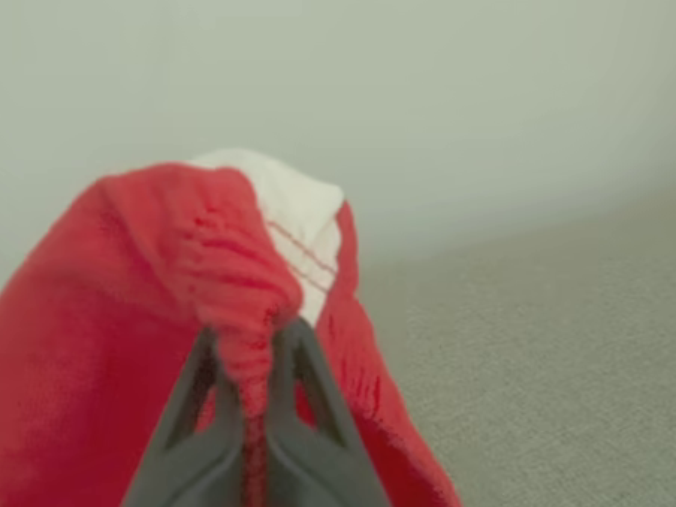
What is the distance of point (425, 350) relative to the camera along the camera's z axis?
0.46 m

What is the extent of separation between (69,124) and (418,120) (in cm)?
30.3

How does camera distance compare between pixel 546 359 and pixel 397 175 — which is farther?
pixel 397 175

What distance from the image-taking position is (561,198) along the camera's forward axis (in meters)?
0.81

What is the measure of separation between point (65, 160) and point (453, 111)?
34.4cm

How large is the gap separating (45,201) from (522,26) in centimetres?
42.7

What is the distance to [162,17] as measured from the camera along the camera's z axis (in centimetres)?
55.4

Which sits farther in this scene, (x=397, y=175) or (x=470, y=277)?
(x=397, y=175)

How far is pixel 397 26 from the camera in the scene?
644mm

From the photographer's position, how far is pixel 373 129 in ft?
2.23

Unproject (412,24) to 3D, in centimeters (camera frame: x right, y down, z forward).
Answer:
(5.7, -18.1, 64.8)

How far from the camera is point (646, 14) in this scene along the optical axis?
0.75 meters

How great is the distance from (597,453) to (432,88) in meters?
0.38

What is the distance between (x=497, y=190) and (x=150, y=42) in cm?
37.4

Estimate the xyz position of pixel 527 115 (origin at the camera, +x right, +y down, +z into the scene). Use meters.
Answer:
(0.171, -0.123, 0.745)

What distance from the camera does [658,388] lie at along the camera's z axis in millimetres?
447

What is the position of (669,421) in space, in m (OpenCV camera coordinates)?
(0.178, 0.092, 0.420)

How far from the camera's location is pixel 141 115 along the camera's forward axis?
0.58 m

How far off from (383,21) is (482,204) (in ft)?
0.72

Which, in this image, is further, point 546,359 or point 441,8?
point 441,8

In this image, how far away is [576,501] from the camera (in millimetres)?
359
